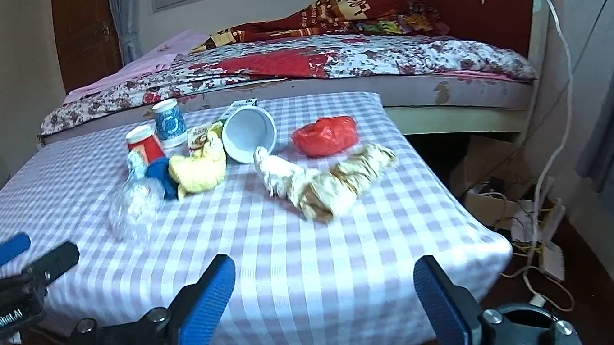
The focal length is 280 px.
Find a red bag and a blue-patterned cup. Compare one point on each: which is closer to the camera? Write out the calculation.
Red bag: at (326, 141), depth ~ 37.3 cm
Blue-patterned cup: at (169, 122), depth ~ 46.6 cm
Depths: 37.3 < 46.6
Closer: red bag
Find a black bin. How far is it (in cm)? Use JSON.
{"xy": [523, 317], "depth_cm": 35.7}
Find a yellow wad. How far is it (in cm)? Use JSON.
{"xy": [198, 169], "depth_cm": 33.4}
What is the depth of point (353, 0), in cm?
132.3
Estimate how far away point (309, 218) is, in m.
0.295
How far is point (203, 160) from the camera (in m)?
0.343
